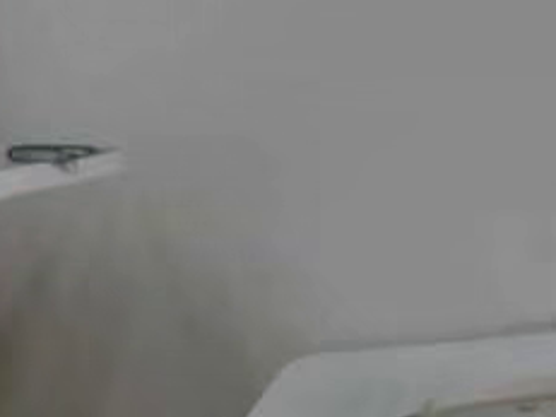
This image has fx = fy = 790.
The depth at the spot at pixel (181, 162) is 75cm.
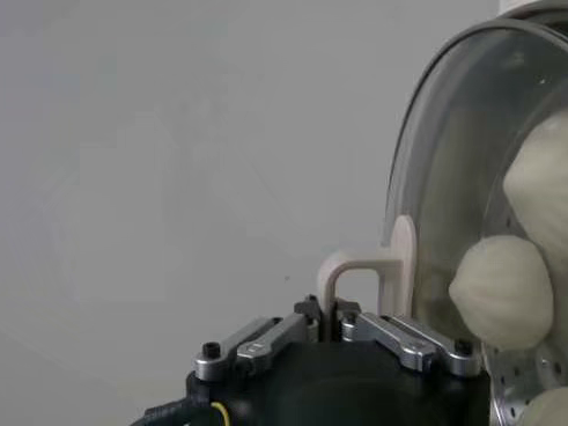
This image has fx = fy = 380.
The depth at the spot at pixel (312, 39) is 48cm.
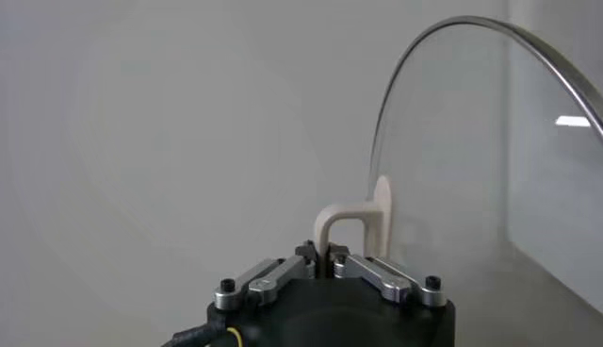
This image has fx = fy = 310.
The depth at the spot at pixel (0, 124) is 63cm.
